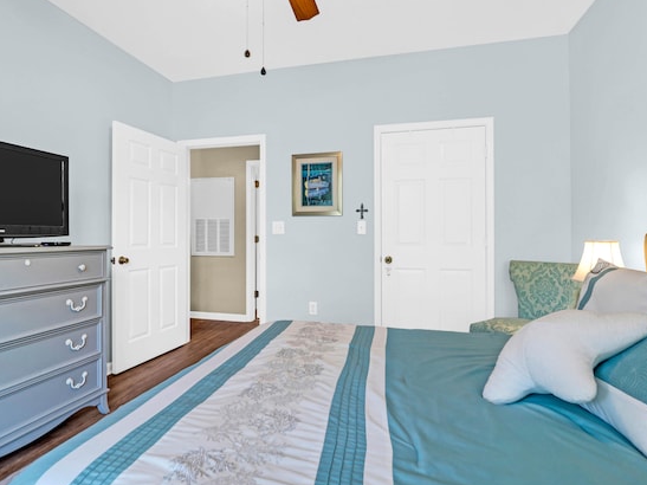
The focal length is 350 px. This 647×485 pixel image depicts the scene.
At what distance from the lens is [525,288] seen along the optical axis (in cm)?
269

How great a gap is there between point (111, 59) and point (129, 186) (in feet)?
3.50

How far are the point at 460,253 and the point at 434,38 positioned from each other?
1.79 metres

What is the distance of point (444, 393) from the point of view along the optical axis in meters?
1.06

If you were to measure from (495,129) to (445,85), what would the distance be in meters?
0.56

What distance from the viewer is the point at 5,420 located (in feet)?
5.30

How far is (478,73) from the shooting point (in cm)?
297

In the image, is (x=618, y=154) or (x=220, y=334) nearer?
(x=618, y=154)

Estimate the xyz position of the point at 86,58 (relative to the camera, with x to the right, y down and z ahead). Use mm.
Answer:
(-1825, -1418, 2635)

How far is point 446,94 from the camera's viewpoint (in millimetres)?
3024

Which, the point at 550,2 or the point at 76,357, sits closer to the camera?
the point at 76,357

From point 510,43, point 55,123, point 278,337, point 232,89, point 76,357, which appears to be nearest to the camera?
point 278,337

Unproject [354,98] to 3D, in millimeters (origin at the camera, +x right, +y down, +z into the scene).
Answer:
(278, -1312, 3187)

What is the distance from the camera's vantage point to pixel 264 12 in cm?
250

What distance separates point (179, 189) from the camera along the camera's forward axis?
3.43m

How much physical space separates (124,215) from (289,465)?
2703 mm

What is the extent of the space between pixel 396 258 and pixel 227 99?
89.4 inches

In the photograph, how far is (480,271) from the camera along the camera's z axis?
2998 mm

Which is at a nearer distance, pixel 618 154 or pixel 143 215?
pixel 618 154

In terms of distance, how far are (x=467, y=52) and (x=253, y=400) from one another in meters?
3.20

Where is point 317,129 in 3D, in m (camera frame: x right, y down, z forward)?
(-0.06, -1.06, 3.26)

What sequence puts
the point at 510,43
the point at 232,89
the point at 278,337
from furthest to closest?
the point at 232,89
the point at 510,43
the point at 278,337

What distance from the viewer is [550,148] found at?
2854 millimetres
